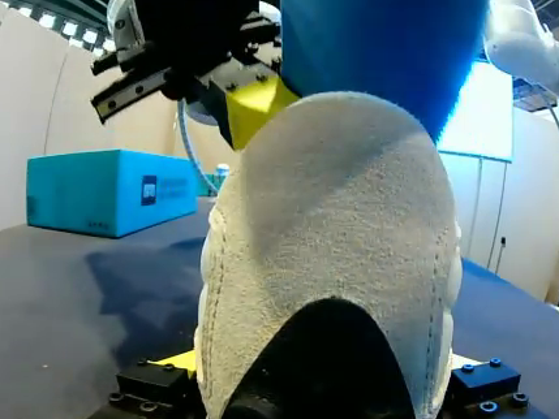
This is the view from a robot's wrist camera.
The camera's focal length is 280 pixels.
quick check: pixel (103,268) or pixel (175,223) closer to cam? -> Pixel (103,268)
quick check: pixel (399,201) or pixel (557,240) closer to cam? -> Pixel (399,201)
quick check: pixel (114,164) or pixel (392,279) closer to cam? -> Pixel (392,279)
For this image, determine the depth of pixel (396,232). -> 2.5 inches
How far off is pixel (175,223) from pixel (114,164)? -> 8.4 inches
Based on this photo, what's the distance between pixel (557,240) and pixel (399,201)? -> 116.6 inches
Estimate, in the real 3D scene, the distance from pixel (396,232) to pixel (392,279). -> 0.5 inches
